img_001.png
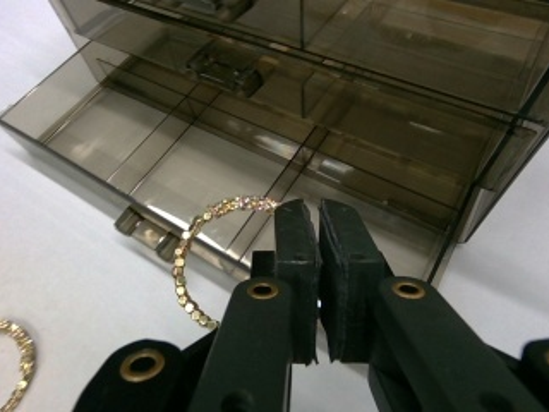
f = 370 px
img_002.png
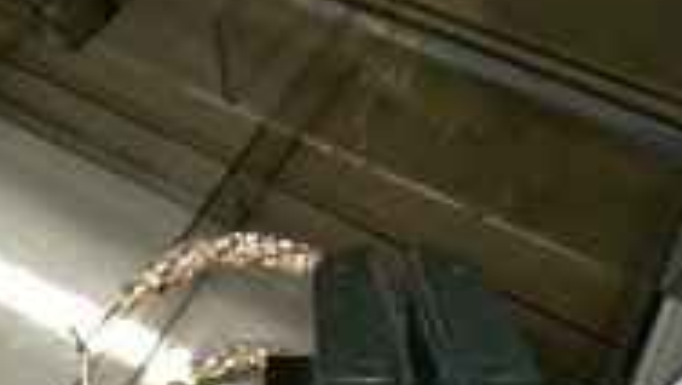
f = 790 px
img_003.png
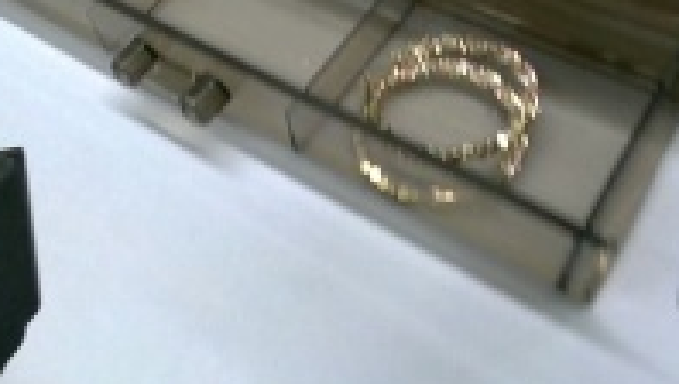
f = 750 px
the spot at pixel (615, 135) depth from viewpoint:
19.2 cm.
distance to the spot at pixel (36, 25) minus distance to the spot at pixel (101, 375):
6.3 cm.
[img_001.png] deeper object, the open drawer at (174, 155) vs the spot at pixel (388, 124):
The open drawer at (174, 155).
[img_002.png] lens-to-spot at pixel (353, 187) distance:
16.2 cm.
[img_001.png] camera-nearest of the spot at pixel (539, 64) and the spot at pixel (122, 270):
The spot at pixel (539, 64).
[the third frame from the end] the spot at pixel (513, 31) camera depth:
9.2 cm.
